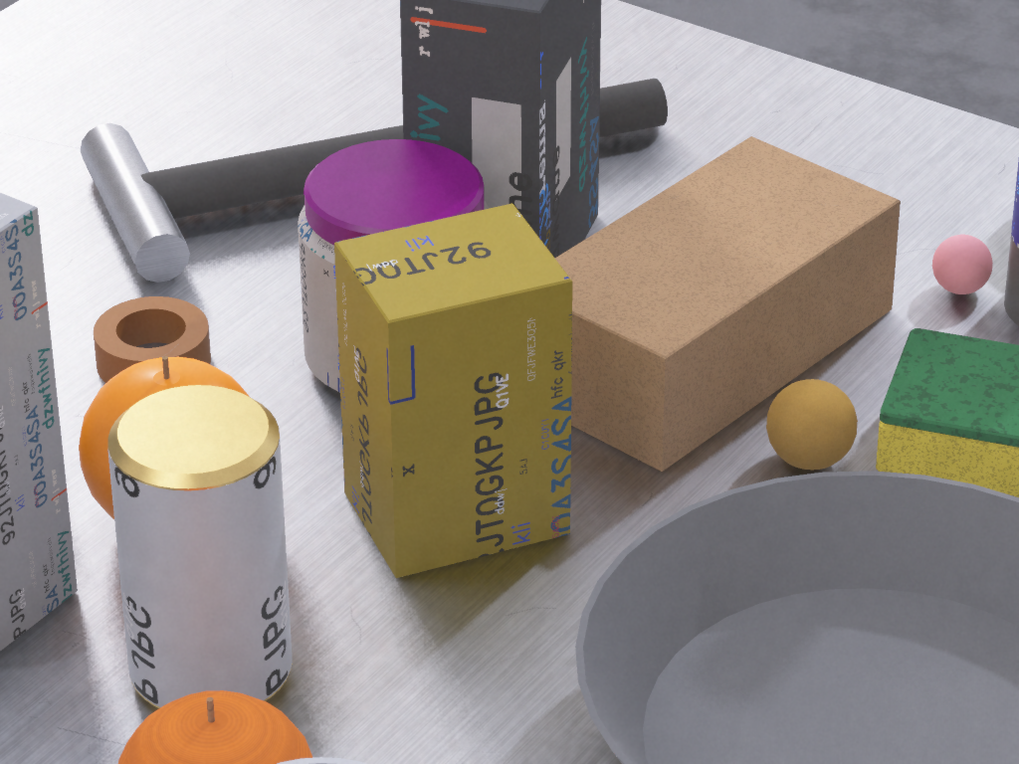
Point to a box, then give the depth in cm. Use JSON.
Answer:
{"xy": [721, 296], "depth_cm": 141.5}

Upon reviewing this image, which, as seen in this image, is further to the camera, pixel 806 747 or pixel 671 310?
pixel 671 310

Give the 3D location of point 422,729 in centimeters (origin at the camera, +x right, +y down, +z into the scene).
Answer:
(-3.5, 13.8, 127.4)

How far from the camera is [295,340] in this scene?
1498 millimetres

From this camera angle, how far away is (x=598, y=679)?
1.25 m

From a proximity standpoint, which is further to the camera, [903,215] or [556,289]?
[903,215]

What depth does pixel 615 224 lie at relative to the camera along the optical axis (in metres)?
1.46

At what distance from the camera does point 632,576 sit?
50.90 inches

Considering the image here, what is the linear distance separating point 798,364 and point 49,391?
36.7cm

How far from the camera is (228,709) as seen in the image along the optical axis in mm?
1179

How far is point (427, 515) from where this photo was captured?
1339 millimetres

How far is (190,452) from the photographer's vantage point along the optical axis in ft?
4.01

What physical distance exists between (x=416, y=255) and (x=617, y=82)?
0.40 metres

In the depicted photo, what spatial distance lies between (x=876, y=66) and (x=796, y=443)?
5.923 ft

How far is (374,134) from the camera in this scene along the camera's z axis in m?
1.60

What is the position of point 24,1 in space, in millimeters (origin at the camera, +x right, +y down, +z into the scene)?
(-267, -210, 1769)

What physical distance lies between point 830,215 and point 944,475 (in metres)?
0.14
